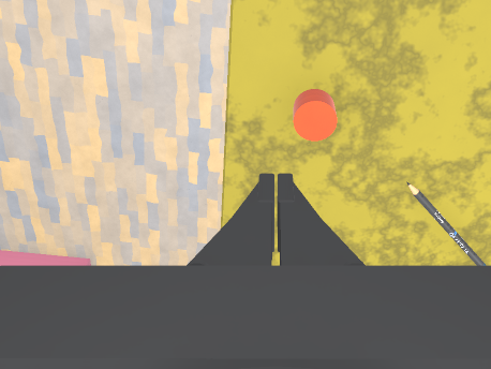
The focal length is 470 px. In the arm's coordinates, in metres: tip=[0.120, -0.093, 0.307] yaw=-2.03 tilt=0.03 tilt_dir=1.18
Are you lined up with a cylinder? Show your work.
Cylinder: pixel (314, 115)
Spot straight below the gripper: (285, 32)
Offset right in the picture ≈ 0.023 m
Offset up in the picture ≈ -0.056 m
Picture right, in the arm's axes = (cos(yaw), sin(yaw)) = (cos(-2.03), sin(-2.03)) = (-0.443, -0.896)
Picture up, in the arm's axes = (-sin(yaw), cos(yaw)) = (0.896, -0.443)
Move = offset right · picture right + offset up · picture up = 0.023 · (-0.443, -0.896) + (-0.056) · (0.896, -0.443) = (-0.060, 0.004) m
Goal = tip + move = (0.120, -0.093) + (-0.060, 0.004) = (0.060, -0.089) m
Distance to move = √((-0.060)² + 0.004²) = 0.060 m
Lined up (within 0.02 m)? 0.060 ≥ 0.02, so no
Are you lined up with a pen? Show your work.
Pen: pixel (446, 225)
Spot straight below the gripper: (285, 32)
Offset right in the picture ≈ 0.151 m
Offset up in the picture ≈ -0.174 m
Picture right, in the arm's axes = (cos(yaw), sin(yaw)) = (cos(-2.03), sin(-2.03)) = (-0.443, -0.896)
Picture up, in the arm's axes = (-sin(yaw), cos(yaw)) = (0.896, -0.443)
Move = offset right · picture right + offset up · picture up = 0.151 · (-0.443, -0.896) + (-0.174) · (0.896, -0.443) = (-0.223, -0.058) m
Goal = tip + move = (0.120, -0.093) + (-0.223, -0.058) = (-0.103, -0.151) m
Distance to move = √((-0.223)² + (-0.058)²) = 0.230 m
Lined up (within 0.02 m)? 0.230 ≥ 0.02, so no
